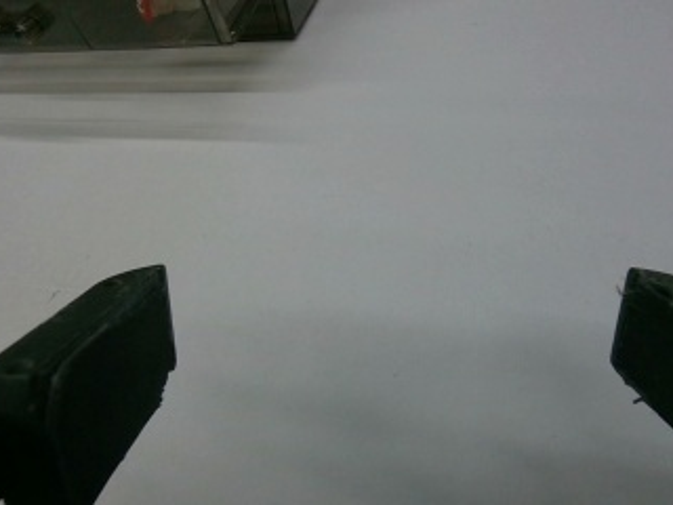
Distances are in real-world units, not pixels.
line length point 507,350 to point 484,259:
3 centimetres
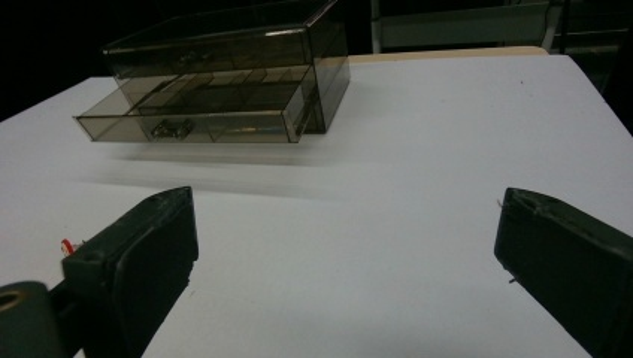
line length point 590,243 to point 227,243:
21 centimetres
